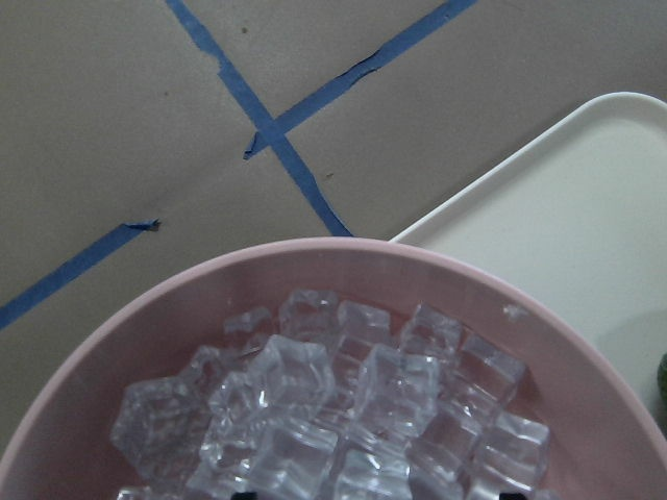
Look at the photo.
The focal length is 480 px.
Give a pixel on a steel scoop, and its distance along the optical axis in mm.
not in the image
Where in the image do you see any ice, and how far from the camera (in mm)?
(344, 407), 174 mm
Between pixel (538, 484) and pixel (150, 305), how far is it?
~153 mm
